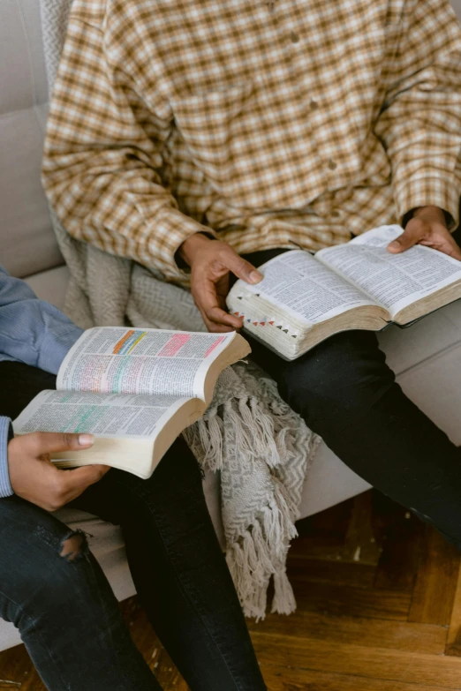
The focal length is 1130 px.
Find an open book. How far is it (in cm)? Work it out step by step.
Location: (132, 394)
Opposite edges: (15, 432), (246, 342)
Size in the image = √((246 - 15)² + (432 - 342)²) = 248 px
Actual size ≈ 28.0 cm
Distance = focal length · actual size / size in the image = 1130 · 28.0 / 248 = 127.6 cm
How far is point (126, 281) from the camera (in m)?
1.667
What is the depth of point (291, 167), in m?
1.612
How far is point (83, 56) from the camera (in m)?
1.565
